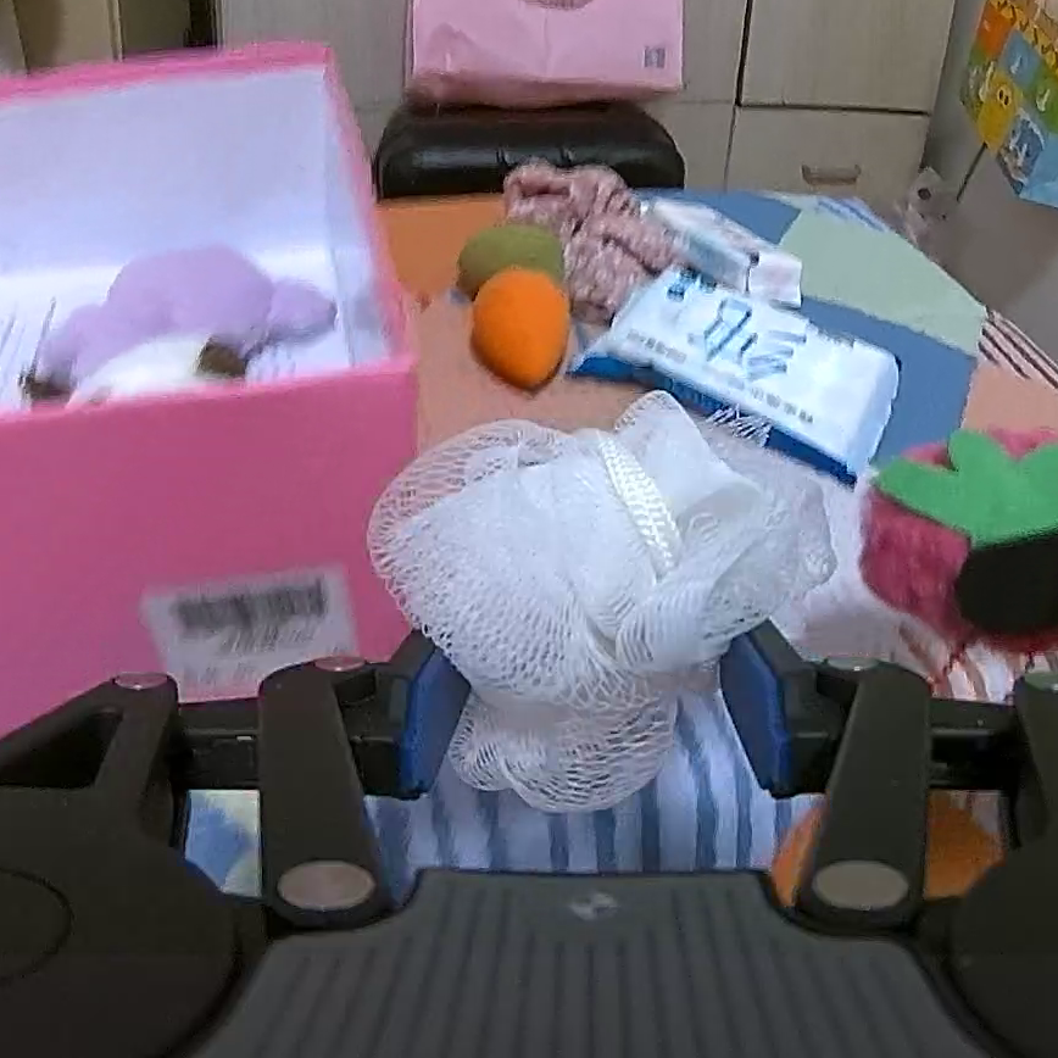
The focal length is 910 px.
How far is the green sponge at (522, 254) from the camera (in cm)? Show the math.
Physical span ≈ 4.8 cm
Endpoints: (458, 266), (561, 248)
Span in pixels = √((561 - 458)² + (266 - 248)²) = 105 px
Distance = focal length · physical span / span in pixels = 910 · 4.8 / 105 = 41.6 cm
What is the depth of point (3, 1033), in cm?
3.6
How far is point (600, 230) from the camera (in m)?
0.44
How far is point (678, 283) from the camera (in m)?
0.40
